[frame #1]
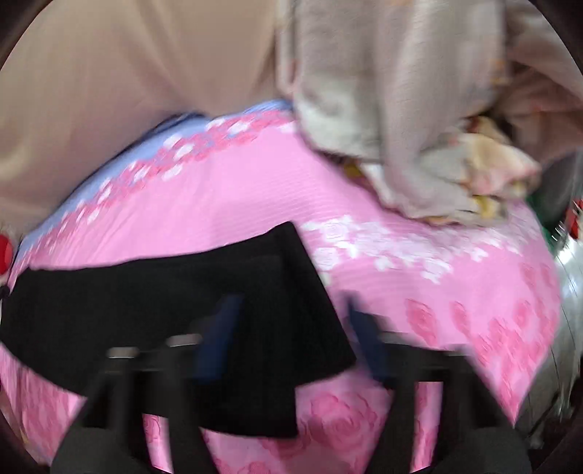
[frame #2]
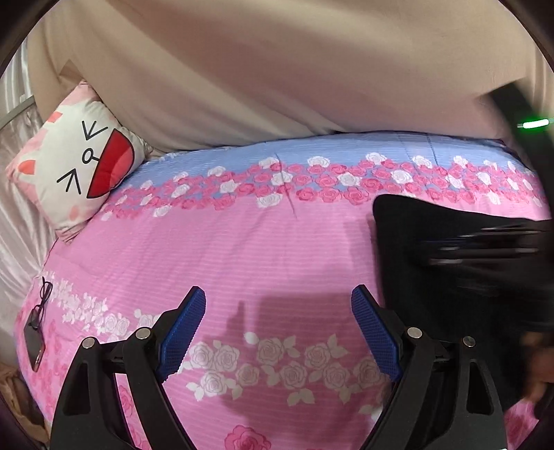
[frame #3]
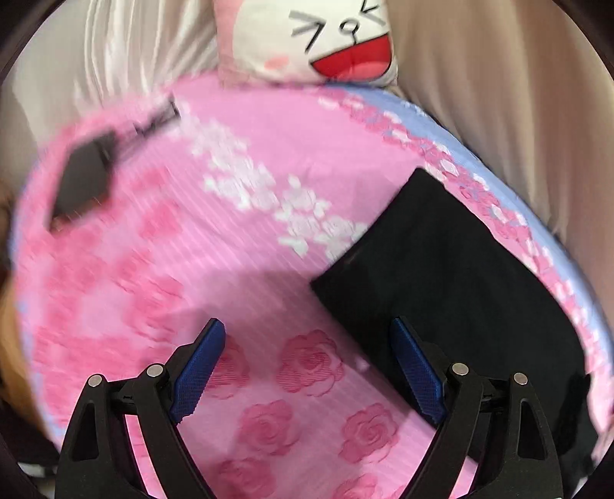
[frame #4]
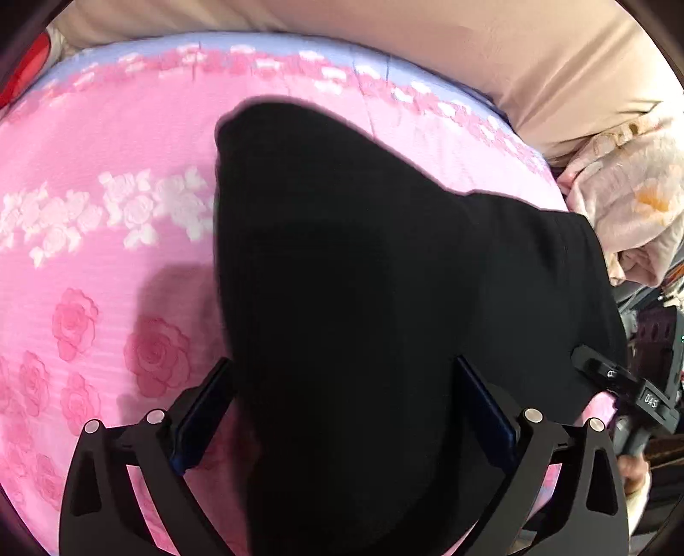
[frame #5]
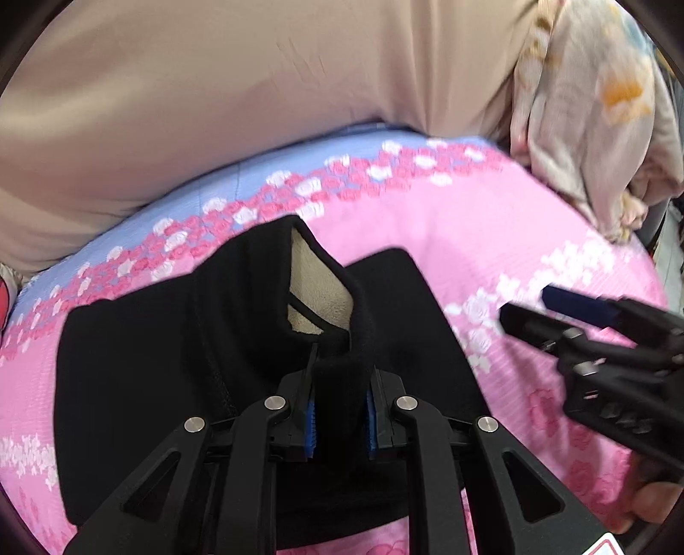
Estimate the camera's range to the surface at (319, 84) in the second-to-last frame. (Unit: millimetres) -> 240 millimetres.
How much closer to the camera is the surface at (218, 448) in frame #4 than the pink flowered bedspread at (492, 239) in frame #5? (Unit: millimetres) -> 159 millimetres.
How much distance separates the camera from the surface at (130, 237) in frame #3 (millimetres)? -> 136 millimetres.
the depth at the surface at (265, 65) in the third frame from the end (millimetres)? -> 295 millimetres.
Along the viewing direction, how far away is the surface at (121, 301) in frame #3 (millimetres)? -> 112 millimetres.
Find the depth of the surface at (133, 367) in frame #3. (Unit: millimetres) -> 95 millimetres.
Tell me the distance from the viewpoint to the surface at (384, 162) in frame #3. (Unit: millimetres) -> 250 millimetres.
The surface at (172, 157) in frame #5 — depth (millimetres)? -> 286 millimetres.
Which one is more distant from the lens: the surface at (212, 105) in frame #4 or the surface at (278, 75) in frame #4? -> The surface at (278, 75) in frame #4.
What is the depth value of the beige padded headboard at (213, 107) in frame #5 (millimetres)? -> 248 millimetres.
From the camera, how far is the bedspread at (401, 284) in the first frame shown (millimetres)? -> 142 millimetres.
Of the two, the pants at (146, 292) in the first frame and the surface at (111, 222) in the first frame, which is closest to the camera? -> The pants at (146, 292) in the first frame.
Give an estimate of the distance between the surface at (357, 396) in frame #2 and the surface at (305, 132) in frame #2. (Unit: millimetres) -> 429 millimetres.
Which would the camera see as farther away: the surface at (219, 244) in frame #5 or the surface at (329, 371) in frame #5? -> The surface at (219, 244) in frame #5.
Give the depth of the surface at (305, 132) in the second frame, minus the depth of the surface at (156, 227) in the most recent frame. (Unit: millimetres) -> 73 millimetres.
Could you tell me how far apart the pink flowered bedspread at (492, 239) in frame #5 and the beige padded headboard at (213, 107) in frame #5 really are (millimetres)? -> 368 millimetres.
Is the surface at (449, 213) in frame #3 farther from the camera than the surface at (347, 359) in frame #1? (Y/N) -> Y.
